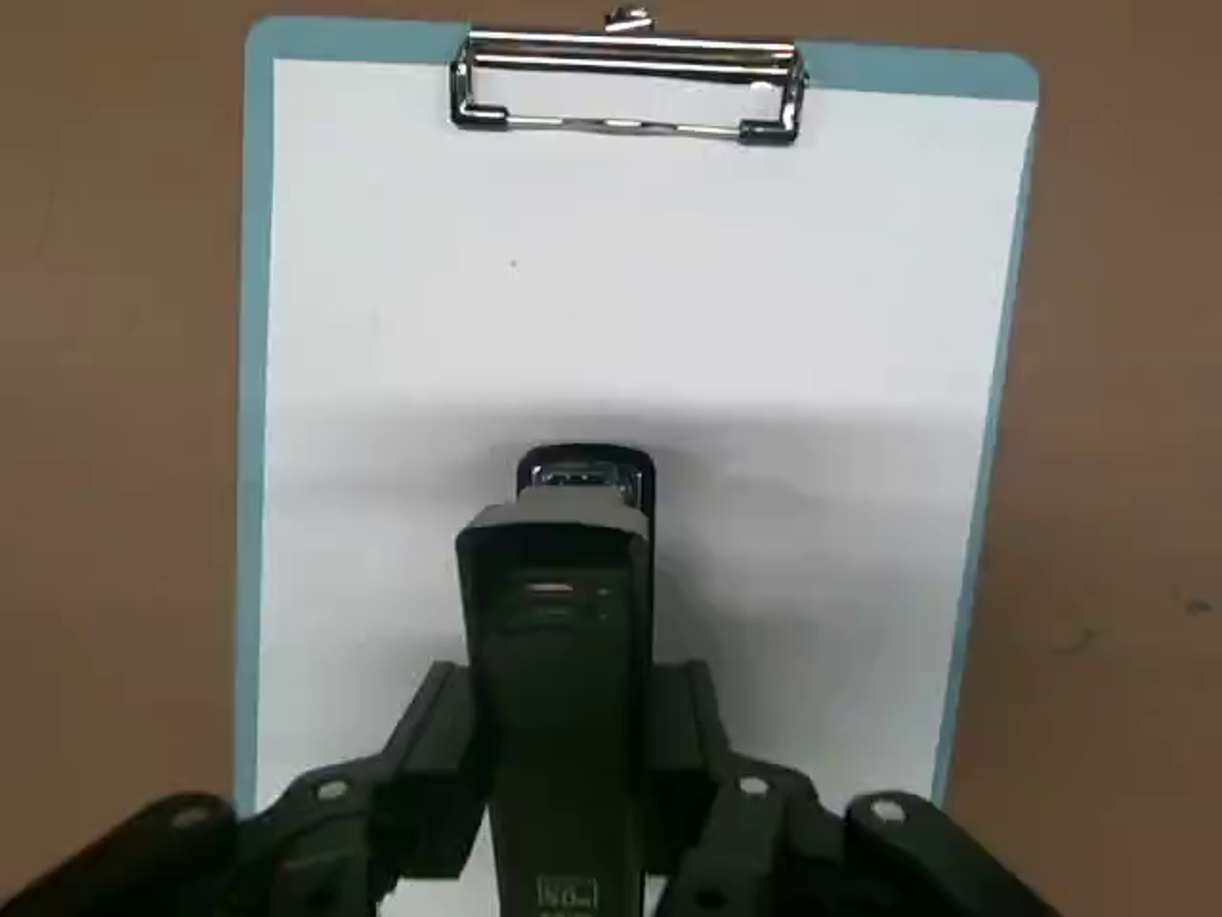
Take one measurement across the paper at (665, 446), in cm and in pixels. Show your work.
Physical size ≈ 21.2 cm
Edge pixels: (263, 431), (983, 458)
Size in pixels = √((983 − 263)² + (458 − 431)²) = 721 px
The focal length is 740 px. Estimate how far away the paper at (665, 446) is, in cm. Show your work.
Distance from the camera = focal length × physical size ÷ size in pixels = 740 × 21.2 ÷ 721 = 21.8 cm
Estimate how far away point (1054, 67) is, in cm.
19.8
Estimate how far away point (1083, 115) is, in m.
0.199
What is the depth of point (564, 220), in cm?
20.9
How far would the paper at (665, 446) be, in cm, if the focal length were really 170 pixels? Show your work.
Distance from the camera = focal length × physical size ÷ size in pixels = 170 × 21.2 ÷ 721 = 5.0 cm
